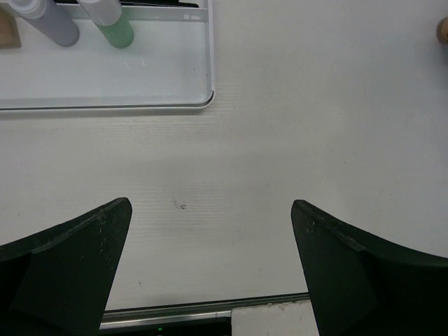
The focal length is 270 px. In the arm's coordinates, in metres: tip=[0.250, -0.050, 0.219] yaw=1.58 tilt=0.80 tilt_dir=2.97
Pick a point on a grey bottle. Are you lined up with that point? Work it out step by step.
Grey bottle: pixel (50, 21)
Going straight down, the gripper lands at: (187, 170)
Error right in the picture ≈ -0.130 m
Error up in the picture ≈ 0.146 m
Picture right, in the arm's axes = (cos(yaw), sin(yaw)) = (cos(1.58), sin(1.58)) = (-0.009, 1.000)
Picture up, in the arm's axes = (-sin(yaw), cos(yaw)) = (-1.000, -0.009)
Move = error right × picture right + error up × picture up = -0.130 × (-0.009, 1.000) + 0.146 × (-1.000, -0.009) = (-0.145, -0.131) m
New position = tip + move = (0.250, -0.050) + (-0.145, -0.131) = (0.105, -0.181) m
Length of the move = √((-0.145)² + (-0.131)²) = 0.195 m
Lined up (within 0.02 m)? 0.195 ≥ 0.02, so no
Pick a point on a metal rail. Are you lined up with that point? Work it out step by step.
Metal rail: pixel (175, 315)
Going straight down, the gripper lands at: (187, 170)
Error right in the picture ≈ -0.018 m
Error up in the picture ≈ -0.202 m
Picture right, in the arm's axes = (cos(yaw), sin(yaw)) = (cos(1.58), sin(1.58)) = (-0.009, 1.000)
Picture up, in the arm's axes = (-sin(yaw), cos(yaw)) = (-1.000, -0.009)
Move = error right × picture right + error up × picture up = -0.018 × (-0.009, 1.000) + (-0.202) × (-1.000, -0.009) = (0.202, -0.016) m
New position = tip + move = (0.250, -0.050) + (0.202, -0.016) = (0.452, -0.066) m
Length of the move = √(0.202² + (-0.016)²) = 0.203 m
Lined up (within 0.02 m)? 0.203 ≥ 0.02, so no
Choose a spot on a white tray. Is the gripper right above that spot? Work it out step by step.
White tray: pixel (140, 105)
Going straight down, the gripper lands at: (187, 170)
Error right in the picture ≈ -0.056 m
Error up in the picture ≈ 0.080 m
Picture right, in the arm's axes = (cos(yaw), sin(yaw)) = (cos(1.58), sin(1.58)) = (-0.009, 1.000)
Picture up, in the arm's axes = (-sin(yaw), cos(yaw)) = (-1.000, -0.009)
Move = error right × picture right + error up × picture up = -0.056 × (-0.009, 1.000) + 0.080 × (-1.000, -0.009) = (-0.079, -0.057) m
New position = tip + move = (0.250, -0.050) + (-0.079, -0.057) = (0.171, -0.107) m
Length of the move = √((-0.079)² + (-0.057)²) = 0.097 m
Lined up (within 0.02 m)? 0.097 ≥ 0.02, so no
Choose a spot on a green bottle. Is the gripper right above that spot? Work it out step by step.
Green bottle: pixel (113, 26)
Going straight down, the gripper lands at: (187, 170)
Error right in the picture ≈ -0.073 m
Error up in the picture ≈ 0.142 m
Picture right, in the arm's axes = (cos(yaw), sin(yaw)) = (cos(1.58), sin(1.58)) = (-0.009, 1.000)
Picture up, in the arm's axes = (-sin(yaw), cos(yaw)) = (-1.000, -0.009)
Move = error right × picture right + error up × picture up = -0.073 × (-0.009, 1.000) + 0.142 × (-1.000, -0.009) = (-0.141, -0.074) m
New position = tip + move = (0.250, -0.050) + (-0.141, -0.074) = (0.109, -0.124) m
Length of the move = √((-0.141)² + (-0.074)²) = 0.159 m
Lined up (within 0.02 m)? 0.159 ≥ 0.02, so no
